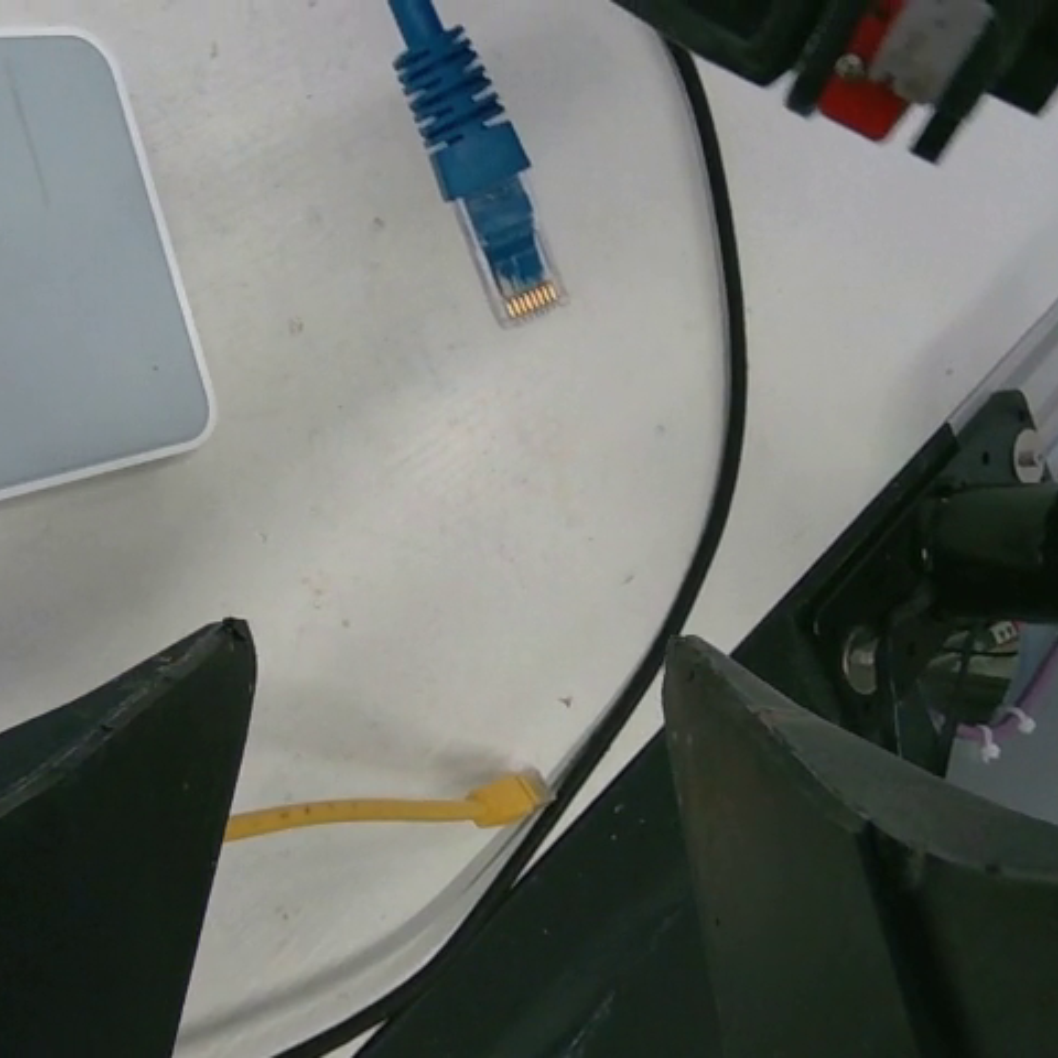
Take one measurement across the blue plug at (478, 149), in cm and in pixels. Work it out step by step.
Physical size ≈ 1.3 cm
Edge pixels: (436, 169), (516, 133)
Size in pixels = √((516 − 436)² + (169 − 133)²) = 88 px
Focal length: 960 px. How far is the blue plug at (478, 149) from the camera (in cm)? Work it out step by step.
Distance from the camera = focal length × physical size / size in pixels = 960 × 1.3 / 88 = 14.2 cm
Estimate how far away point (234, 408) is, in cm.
26.9
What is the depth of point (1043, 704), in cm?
51.3
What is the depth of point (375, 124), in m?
0.291
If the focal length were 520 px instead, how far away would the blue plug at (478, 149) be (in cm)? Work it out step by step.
Distance from the camera = focal length × physical size / size in pixels = 520 × 1.3 / 88 = 7.7 cm
